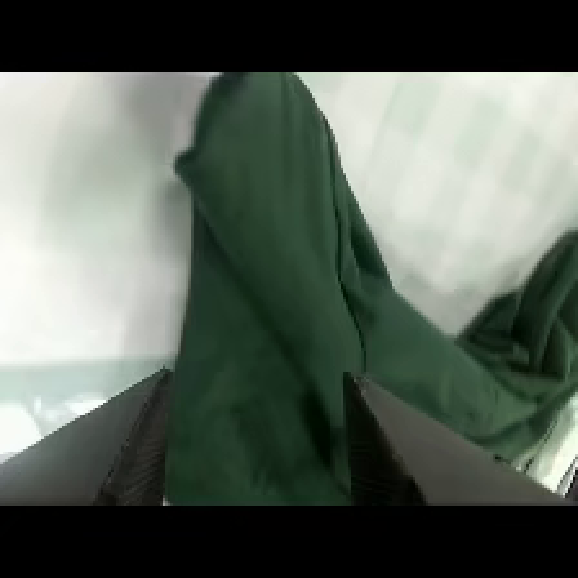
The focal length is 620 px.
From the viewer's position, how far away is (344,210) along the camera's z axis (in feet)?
0.973

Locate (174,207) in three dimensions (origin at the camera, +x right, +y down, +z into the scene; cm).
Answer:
(-3.5, -3.4, 22.9)

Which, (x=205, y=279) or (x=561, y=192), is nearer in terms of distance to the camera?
(x=205, y=279)

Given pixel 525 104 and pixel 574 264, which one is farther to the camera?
pixel 574 264

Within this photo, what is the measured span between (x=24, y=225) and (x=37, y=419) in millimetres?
75

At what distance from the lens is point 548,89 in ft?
1.314

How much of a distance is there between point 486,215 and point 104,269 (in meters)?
0.289

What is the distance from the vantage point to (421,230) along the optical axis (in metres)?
0.368

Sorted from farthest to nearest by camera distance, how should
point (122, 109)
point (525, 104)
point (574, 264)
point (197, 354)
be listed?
point (574, 264), point (525, 104), point (197, 354), point (122, 109)

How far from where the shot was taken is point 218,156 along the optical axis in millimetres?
230

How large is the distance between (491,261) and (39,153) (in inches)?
14.18

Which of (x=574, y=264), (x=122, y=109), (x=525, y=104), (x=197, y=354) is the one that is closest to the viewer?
(x=122, y=109)

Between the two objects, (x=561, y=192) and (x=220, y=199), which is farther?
(x=561, y=192)

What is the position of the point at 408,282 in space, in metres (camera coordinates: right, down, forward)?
(0.086, -0.010, 0.383)

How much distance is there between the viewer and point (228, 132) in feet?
0.752

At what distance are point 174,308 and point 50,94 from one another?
9.8cm

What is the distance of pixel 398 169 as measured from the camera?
0.322 m

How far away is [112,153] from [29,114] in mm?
30

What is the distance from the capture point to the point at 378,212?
32.7cm

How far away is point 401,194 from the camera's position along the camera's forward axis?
0.334 m

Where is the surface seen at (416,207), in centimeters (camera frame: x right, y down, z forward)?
(8.4, -5.2, 35.2)

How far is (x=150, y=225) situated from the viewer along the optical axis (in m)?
0.225

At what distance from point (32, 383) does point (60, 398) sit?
0.049ft
